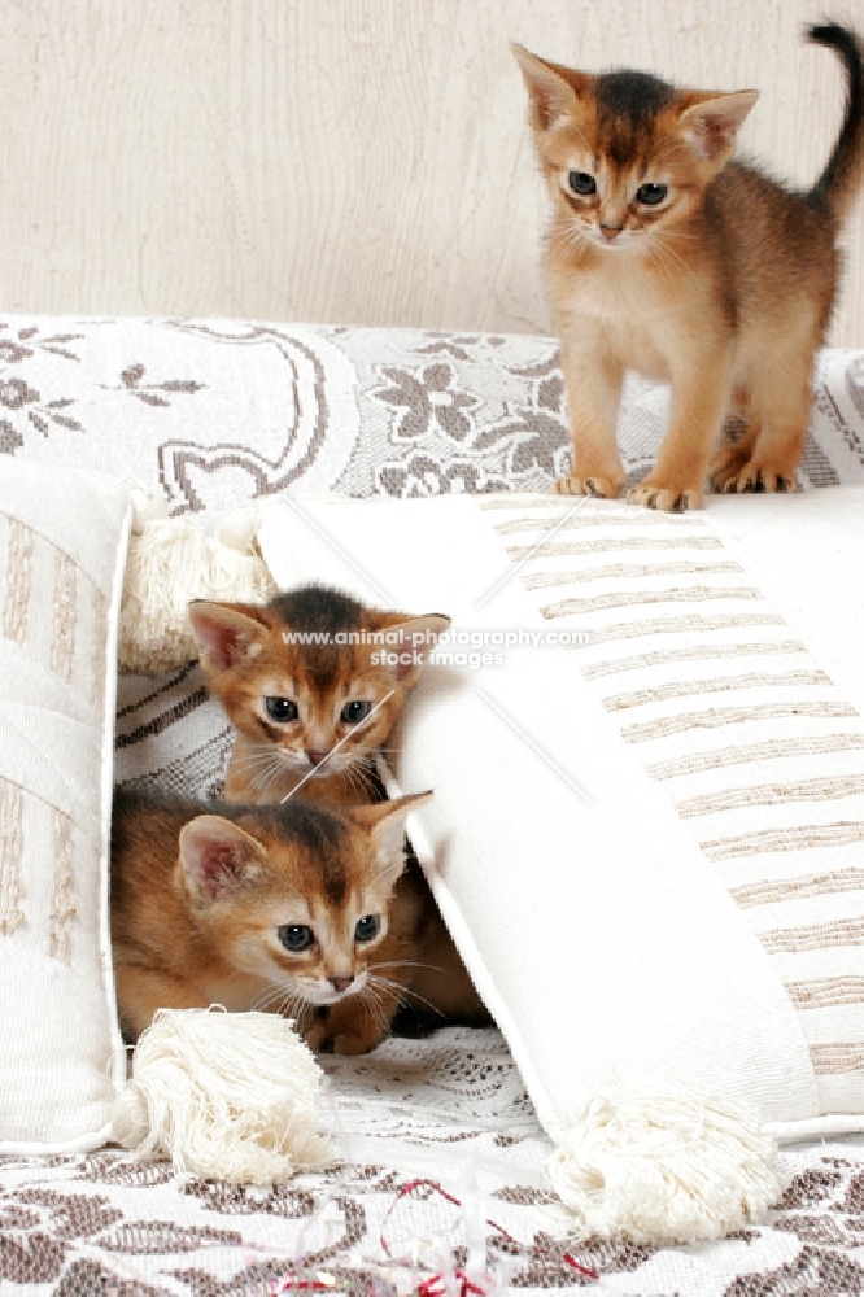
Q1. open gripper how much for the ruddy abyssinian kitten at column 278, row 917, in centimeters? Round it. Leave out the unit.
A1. 8

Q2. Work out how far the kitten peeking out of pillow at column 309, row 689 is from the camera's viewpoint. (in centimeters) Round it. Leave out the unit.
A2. 91

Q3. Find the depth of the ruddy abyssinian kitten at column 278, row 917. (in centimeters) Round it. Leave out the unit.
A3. 84

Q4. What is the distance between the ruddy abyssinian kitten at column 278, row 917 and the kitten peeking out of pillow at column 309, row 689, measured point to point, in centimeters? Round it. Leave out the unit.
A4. 11

